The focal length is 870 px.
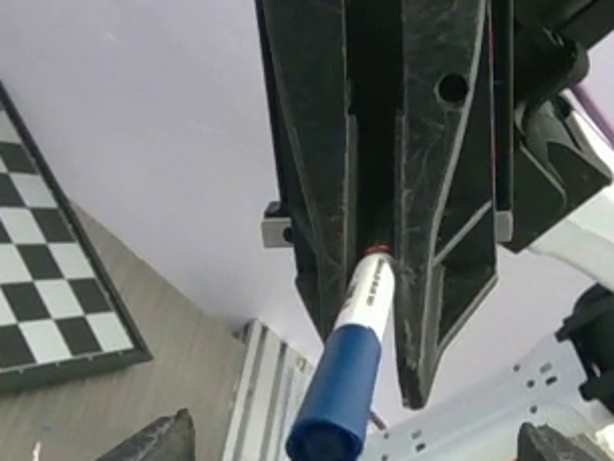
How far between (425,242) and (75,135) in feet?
2.314

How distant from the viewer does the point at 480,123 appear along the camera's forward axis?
24.6 centimetres

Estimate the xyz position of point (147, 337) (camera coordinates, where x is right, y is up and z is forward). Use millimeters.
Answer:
(-146, -100, 813)

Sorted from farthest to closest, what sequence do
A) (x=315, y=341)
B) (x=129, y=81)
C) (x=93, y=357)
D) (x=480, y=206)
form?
(x=315, y=341) > (x=129, y=81) > (x=93, y=357) > (x=480, y=206)

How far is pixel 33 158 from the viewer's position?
2.647 feet

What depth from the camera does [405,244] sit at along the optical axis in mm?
208

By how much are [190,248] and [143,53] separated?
0.207 m

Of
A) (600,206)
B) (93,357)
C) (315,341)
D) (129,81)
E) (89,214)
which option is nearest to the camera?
(600,206)

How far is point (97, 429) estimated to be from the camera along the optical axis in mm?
689

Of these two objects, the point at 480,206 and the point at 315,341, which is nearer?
the point at 480,206

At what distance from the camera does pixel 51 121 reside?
0.857 m

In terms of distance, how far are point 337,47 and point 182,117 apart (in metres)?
0.630

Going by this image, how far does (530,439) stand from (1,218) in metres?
0.664

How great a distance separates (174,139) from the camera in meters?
0.857

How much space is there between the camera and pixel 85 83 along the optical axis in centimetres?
83.5

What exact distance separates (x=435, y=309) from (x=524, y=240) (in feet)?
0.556

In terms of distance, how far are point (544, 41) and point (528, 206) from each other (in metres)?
0.067

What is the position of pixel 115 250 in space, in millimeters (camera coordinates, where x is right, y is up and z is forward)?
(-183, -21, 858)

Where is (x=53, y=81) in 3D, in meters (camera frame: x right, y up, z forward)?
(-0.232, 0.135, 0.837)

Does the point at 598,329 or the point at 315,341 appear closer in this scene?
the point at 598,329

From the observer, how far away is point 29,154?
0.809 metres

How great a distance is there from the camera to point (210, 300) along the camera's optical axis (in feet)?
3.127

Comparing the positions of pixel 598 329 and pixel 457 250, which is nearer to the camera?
pixel 457 250
